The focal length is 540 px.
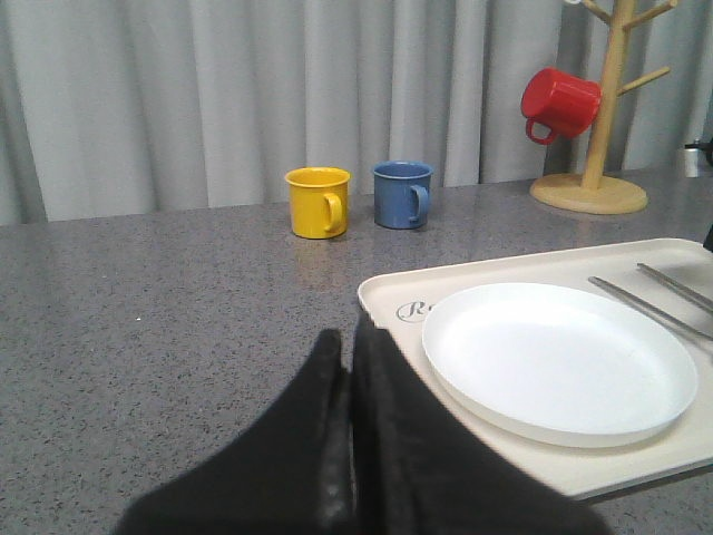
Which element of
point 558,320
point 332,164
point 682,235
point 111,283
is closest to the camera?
point 558,320

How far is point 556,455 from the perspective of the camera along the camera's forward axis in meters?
0.324

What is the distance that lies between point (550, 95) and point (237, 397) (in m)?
0.527

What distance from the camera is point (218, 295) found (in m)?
0.518

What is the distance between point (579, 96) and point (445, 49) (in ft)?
0.667

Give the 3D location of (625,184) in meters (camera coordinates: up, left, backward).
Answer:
(0.084, -0.388, -0.796)

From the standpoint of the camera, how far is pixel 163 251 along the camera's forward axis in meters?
0.618

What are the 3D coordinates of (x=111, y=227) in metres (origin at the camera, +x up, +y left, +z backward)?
(0.019, 0.307, -0.687)

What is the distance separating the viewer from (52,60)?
634 mm

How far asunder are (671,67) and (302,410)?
0.960 metres

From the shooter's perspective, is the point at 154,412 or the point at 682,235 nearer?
the point at 154,412

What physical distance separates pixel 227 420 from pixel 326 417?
0.986ft

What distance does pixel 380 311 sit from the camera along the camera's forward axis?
1.584ft

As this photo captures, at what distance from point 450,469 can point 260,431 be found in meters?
0.027

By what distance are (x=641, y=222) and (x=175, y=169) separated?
60.7 centimetres

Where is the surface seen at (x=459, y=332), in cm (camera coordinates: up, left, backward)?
(-7.2, -8.2, -44.0)

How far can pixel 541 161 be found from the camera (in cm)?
86.2

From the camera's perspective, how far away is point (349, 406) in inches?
4.05

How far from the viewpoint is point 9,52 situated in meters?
0.639

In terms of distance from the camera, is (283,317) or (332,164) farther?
(332,164)

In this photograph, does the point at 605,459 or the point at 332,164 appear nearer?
the point at 605,459

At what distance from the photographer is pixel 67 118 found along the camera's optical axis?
66.2 centimetres

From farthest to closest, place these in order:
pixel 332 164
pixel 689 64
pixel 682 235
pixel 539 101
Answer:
pixel 689 64 > pixel 332 164 > pixel 539 101 > pixel 682 235
